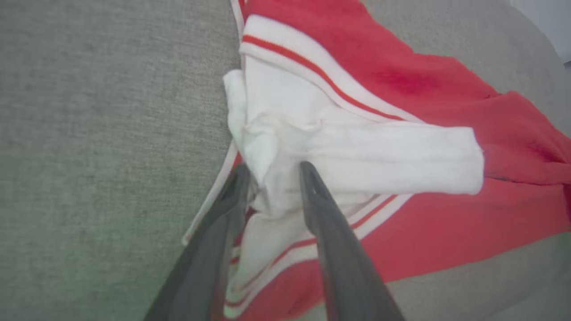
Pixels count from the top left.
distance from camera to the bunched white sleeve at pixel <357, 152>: 12 cm.
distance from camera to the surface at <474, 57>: 21 cm.
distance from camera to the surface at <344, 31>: 13 cm.
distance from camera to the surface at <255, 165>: 10 cm.
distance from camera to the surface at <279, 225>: 10 cm.
